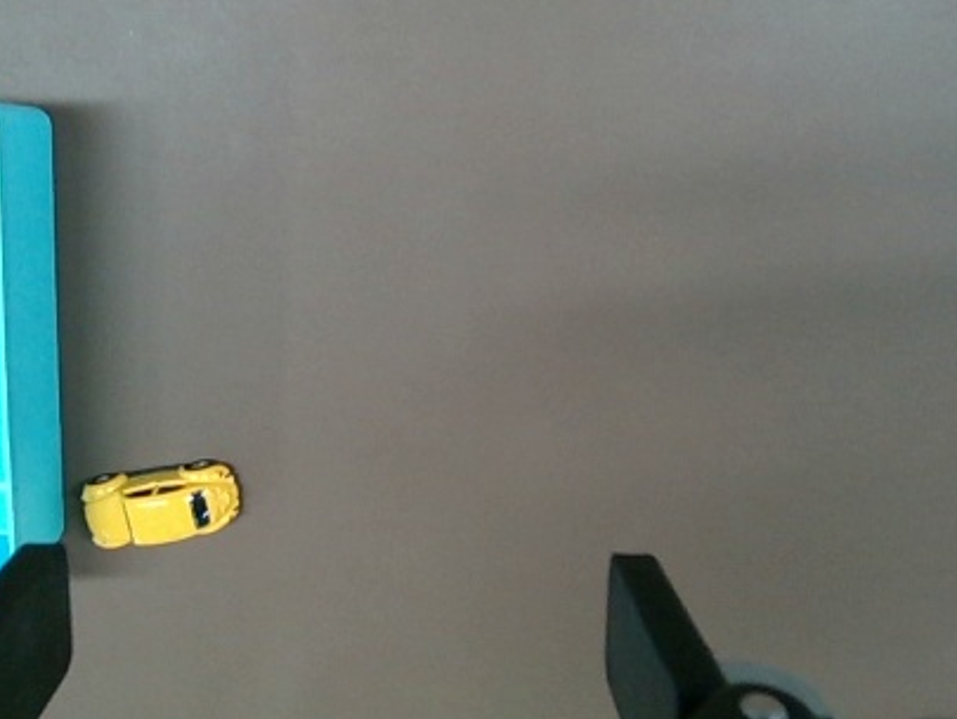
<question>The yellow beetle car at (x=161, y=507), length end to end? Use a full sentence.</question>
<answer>The real-world length of the yellow beetle car at (x=161, y=507) comes to approximately 4.3 in.</answer>
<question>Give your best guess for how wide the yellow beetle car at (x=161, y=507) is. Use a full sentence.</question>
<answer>Side to side, the width of the yellow beetle car at (x=161, y=507) is about 1.9 in.</answer>
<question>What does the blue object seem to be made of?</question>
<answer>It seems to be made of plastic.</answer>
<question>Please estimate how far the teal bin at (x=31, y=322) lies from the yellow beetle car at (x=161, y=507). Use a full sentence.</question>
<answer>The distance separating the teal bin at (x=31, y=322) and the yellow beetle car at (x=161, y=507) is roughly 5.9 in.</answer>
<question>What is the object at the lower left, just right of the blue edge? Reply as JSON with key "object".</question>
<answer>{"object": "yellow toy car"}</answer>
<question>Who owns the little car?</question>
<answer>I can't tell who owns it from the photo.</answer>
